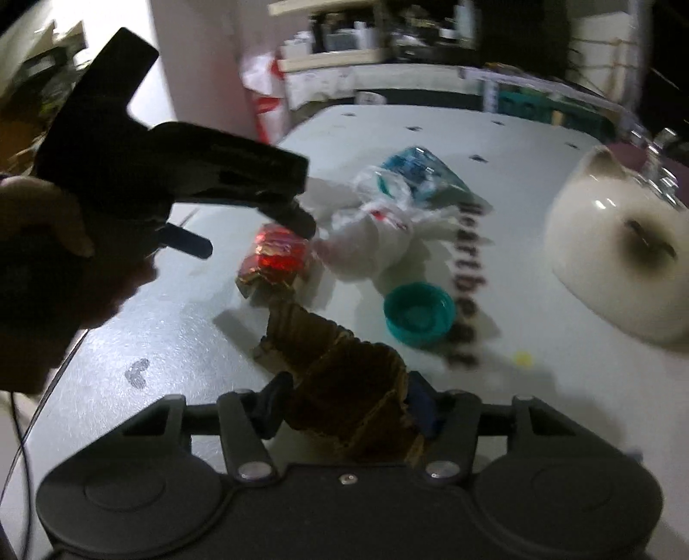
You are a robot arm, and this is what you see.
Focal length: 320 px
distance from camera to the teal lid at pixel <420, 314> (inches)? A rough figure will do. Looks like 9 in.
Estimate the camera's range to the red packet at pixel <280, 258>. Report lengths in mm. Roughly 252 mm.
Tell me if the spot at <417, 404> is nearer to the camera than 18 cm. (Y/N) Y
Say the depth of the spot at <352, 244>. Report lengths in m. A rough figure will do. Maybe 0.19 m.
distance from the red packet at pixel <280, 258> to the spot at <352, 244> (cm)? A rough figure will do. Just about 8 cm.
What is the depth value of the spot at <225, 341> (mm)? 229 mm, roughly.
